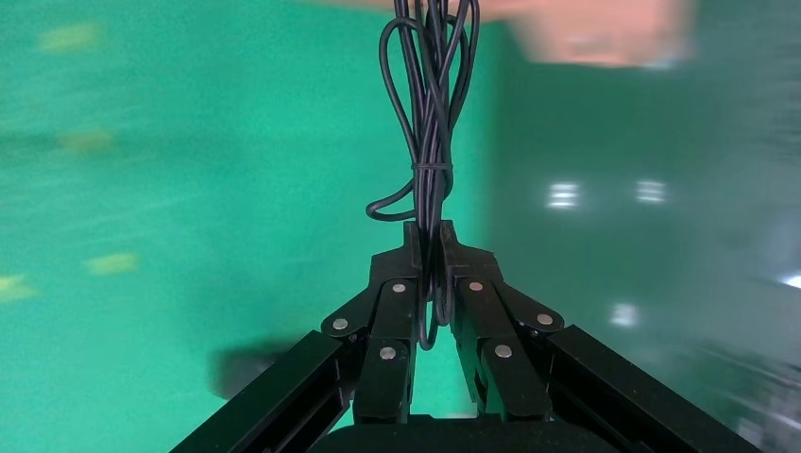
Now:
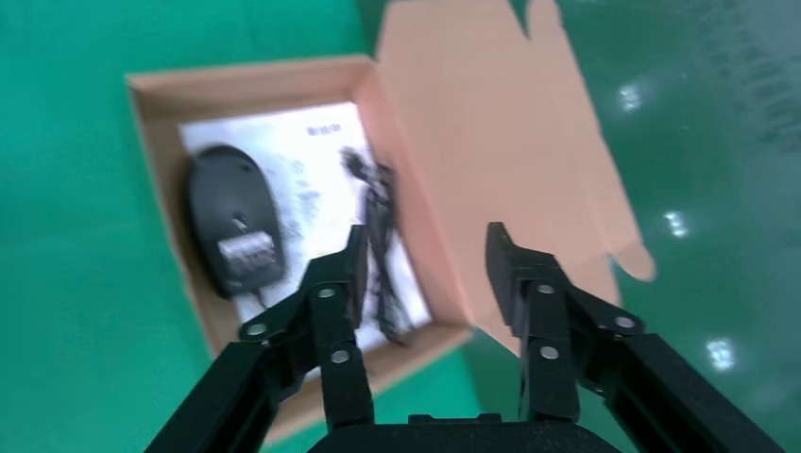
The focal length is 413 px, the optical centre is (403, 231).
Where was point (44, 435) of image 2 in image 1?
out of view
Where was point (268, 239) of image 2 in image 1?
out of view
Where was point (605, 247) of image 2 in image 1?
[631, 16]
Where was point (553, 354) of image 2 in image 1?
on the gripper
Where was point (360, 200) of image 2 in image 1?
out of view
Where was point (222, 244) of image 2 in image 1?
out of view
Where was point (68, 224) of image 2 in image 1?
out of view
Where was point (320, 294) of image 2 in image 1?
on the gripper
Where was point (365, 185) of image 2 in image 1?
out of view
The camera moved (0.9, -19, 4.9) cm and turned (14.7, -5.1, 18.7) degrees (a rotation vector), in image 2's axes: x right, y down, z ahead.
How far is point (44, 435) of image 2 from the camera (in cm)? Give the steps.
Match in image 1: out of view, so can't triangulate
Depth ≈ 23.2 cm
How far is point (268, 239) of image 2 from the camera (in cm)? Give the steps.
Match in image 1: out of view, so can't triangulate
Depth ≈ 28.6 cm
